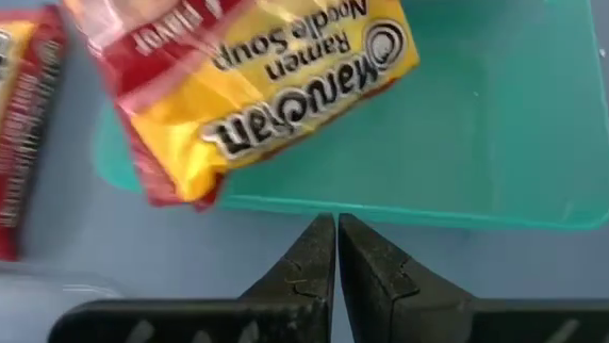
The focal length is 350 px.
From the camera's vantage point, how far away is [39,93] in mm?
186

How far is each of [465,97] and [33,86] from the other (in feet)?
0.781

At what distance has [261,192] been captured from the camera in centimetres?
18.3

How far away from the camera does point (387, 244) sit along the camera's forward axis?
0.269 feet

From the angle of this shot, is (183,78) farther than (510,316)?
Yes

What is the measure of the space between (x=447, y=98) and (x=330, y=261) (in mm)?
156

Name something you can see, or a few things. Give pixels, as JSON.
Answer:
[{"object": "packet", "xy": [269, 90]}]

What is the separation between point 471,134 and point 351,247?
13.9 centimetres

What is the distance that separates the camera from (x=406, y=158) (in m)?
0.186

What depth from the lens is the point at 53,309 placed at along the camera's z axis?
169 millimetres

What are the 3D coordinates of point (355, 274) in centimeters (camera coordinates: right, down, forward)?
(1.2, 2.4, 8.0)

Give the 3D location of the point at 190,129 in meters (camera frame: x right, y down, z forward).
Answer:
(-0.036, -0.013, 0.108)

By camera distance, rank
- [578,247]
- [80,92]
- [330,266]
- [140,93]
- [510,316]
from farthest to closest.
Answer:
[80,92]
[578,247]
[140,93]
[330,266]
[510,316]

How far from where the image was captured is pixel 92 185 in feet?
0.609

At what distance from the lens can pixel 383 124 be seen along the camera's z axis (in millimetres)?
192

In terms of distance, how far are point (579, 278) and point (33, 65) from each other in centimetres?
30.3

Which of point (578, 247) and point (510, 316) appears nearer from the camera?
point (510, 316)

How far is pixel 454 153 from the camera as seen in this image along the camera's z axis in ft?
0.612
